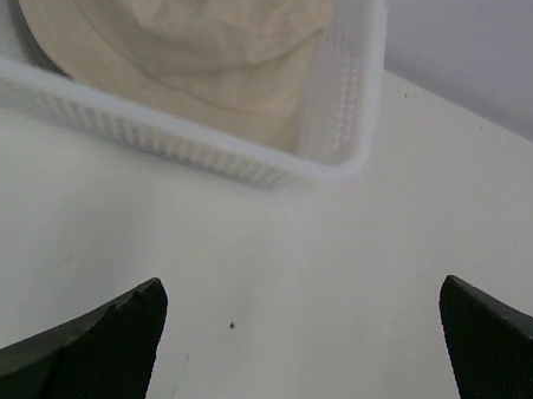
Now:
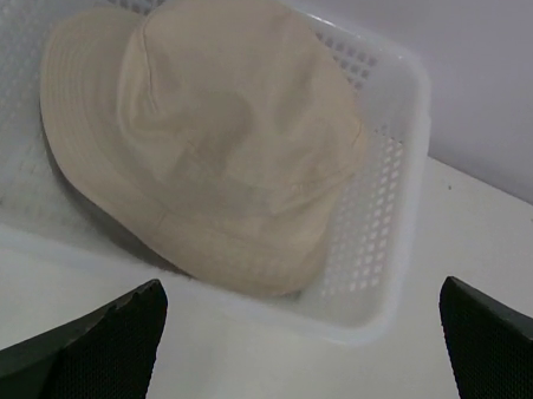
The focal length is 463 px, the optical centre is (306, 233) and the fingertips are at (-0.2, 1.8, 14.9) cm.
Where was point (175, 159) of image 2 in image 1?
[157, 3]
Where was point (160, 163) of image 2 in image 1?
[142, 6]
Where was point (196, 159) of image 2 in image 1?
out of view
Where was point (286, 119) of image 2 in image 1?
out of view
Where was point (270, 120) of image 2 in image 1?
out of view
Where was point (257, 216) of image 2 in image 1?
[234, 71]
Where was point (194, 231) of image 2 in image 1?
[172, 102]
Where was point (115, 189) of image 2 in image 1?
[92, 55]
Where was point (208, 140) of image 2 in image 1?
out of view
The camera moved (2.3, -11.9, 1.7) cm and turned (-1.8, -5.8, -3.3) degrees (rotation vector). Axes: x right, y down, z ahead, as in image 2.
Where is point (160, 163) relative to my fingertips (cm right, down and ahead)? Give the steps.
Same point in image 1: (142, 6)
Lens distortion: small
With the camera's turn undone = (142, 6) rotated by (1.8, 5.8, 3.3) degrees = (204, -13)
Disparity in y = -13 - 163 = -176 px
Pixels from centre = -13 - 233 = -246 px
Depth = (focal length · move down - pixels from centre · move ahead) / disparity = (463 · (-11.9) - (-246) · 1.7) / (-176) = (-5509.7 - (-418.2)) / (-176) = -5091.5 / (-176) = 28.9 cm
Right of the camera = (x - centre x) · depth / focal length = (160 - 306) · 28.9 / 463 = -9.1 cm
Down from the camera = (y - centre y) · depth / focal length = (163 - 233) · 28.9 / 463 = -4.4 cm
From the fingertips = (right, down, depth) - fingertips = (-9.1, -4.4, 28.9) - (-0.2, 1.8, 14.9) = (-8.9, -6.2, 14.0) cm
Would the fingertips close on that exact spot? no
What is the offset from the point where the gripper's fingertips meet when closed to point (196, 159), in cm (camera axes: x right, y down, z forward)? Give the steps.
Same point in image 1: out of view, so can't triangulate
Depth by eye ≈ 27.5 cm
Right of the camera = (x - centre x) · depth / focal length = (196 - 306) · 27.5 / 463 = -6.5 cm
Down from the camera = (y - centre y) · depth / focal length = (159 - 233) · 27.5 / 463 = -4.4 cm
From the fingertips = (right, down, depth) - fingertips = (-6.5, -4.4, 27.5) - (-0.2, 1.8, 14.9) = (-6.3, -6.2, 12.6) cm
Would the fingertips close on that exact spot? no
